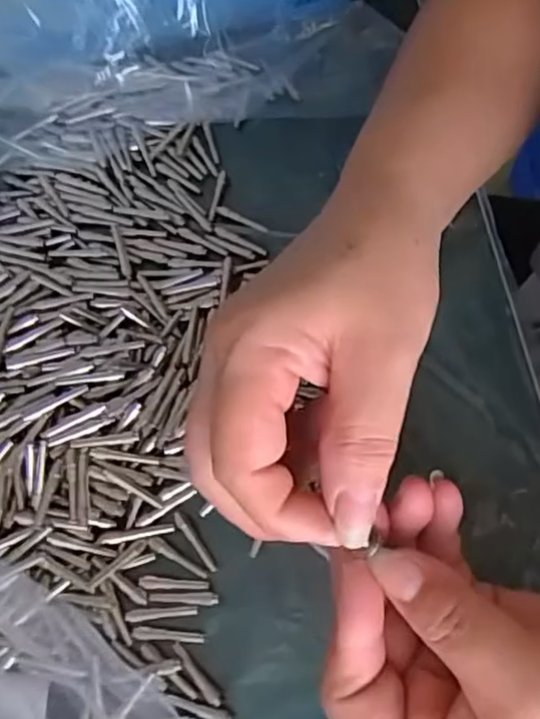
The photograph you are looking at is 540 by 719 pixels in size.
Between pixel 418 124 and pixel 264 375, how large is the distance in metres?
0.117

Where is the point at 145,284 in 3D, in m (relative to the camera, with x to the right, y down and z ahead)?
(-0.060, -0.037, 0.321)

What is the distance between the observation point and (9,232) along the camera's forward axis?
0.335m

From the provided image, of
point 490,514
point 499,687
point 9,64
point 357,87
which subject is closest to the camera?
point 499,687

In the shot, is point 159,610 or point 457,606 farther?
point 159,610

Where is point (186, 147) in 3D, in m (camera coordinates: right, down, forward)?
(-0.044, -0.114, 0.346)

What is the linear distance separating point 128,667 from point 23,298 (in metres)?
0.172

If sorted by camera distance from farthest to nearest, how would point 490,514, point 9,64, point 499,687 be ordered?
point 9,64
point 490,514
point 499,687

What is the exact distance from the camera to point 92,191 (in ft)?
1.138

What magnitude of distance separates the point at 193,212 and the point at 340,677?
227 mm

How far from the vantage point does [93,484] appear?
0.287 meters

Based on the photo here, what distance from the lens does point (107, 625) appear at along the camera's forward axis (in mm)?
275

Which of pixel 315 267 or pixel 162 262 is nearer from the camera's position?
pixel 315 267

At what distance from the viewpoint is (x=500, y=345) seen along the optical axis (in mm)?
296

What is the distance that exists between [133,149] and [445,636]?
0.930 ft

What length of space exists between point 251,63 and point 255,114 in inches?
1.89

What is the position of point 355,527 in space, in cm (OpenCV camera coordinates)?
(2.8, 5.3, 20.7)

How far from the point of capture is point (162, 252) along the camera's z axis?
331mm

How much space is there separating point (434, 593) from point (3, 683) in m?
0.181

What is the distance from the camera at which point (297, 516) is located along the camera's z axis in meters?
0.203

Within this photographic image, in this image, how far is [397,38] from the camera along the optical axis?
0.350 meters

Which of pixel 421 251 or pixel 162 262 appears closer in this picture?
pixel 421 251

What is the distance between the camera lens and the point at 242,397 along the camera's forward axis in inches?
7.77
